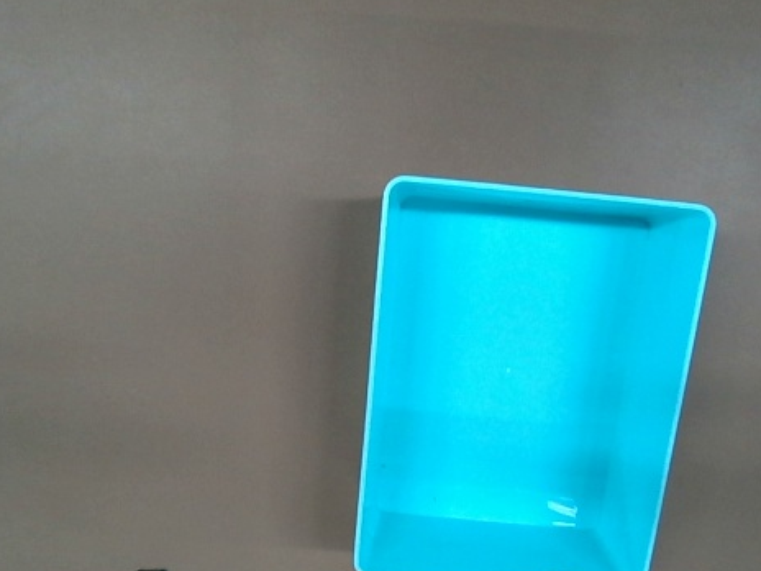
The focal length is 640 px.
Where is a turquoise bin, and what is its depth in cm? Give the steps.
Position in the image: (537, 310)
Edge pixels: (370, 375), (680, 401)
Size in the image = sqrt((680 - 370)^2 + (401 - 375)^2) = 311 px
True size ≈ 24.0 cm
Distance from the camera = focal length * true size / size in the image = 640 * 24.0 / 311 = 49.4 cm
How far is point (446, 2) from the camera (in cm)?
49.0
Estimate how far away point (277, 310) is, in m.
0.544
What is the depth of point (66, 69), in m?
0.505
